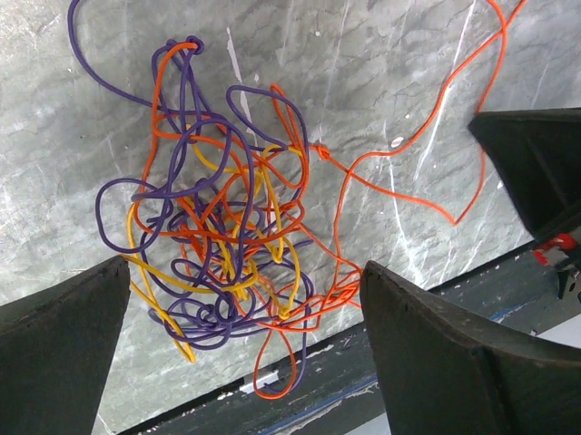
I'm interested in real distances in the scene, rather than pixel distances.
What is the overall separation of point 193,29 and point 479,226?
0.246 meters

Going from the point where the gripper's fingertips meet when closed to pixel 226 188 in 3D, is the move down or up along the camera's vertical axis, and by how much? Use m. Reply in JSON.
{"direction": "up", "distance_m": 0.033}

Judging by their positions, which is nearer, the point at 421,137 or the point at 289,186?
the point at 289,186

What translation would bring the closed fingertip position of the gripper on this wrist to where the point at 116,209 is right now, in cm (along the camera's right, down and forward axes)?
(-6.8, -2.2, 3.8)

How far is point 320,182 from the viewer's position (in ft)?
0.750

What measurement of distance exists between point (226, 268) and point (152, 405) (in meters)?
0.123

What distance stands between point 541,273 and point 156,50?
372 mm

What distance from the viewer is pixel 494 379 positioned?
0.219ft

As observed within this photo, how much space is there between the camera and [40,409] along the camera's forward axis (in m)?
0.085

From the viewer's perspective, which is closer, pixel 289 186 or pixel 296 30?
pixel 296 30

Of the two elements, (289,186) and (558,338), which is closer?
(289,186)

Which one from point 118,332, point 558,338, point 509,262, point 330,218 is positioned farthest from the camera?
point 558,338

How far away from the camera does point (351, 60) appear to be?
0.203 meters

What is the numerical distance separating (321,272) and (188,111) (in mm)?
137

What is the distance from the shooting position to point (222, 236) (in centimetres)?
19.3

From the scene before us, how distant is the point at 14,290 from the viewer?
0.182 metres

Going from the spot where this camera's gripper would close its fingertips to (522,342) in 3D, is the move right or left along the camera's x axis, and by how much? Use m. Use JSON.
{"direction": "right", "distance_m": 0.062}

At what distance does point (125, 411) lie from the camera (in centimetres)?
24.6

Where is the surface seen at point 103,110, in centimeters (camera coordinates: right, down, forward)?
(-8.1, -4.7, 16.5)

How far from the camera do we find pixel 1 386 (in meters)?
0.071

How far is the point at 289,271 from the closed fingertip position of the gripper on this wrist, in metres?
0.098

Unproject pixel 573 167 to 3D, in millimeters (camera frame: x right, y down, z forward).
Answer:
(135, -24, 197)

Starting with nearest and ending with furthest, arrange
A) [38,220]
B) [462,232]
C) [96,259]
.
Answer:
1. [38,220]
2. [96,259]
3. [462,232]

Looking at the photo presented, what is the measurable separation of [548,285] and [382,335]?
0.337 meters

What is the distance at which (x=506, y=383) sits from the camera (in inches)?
2.50

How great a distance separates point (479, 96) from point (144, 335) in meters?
0.249

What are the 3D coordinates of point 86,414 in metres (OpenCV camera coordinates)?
(-0.060, 0.058, 0.109)
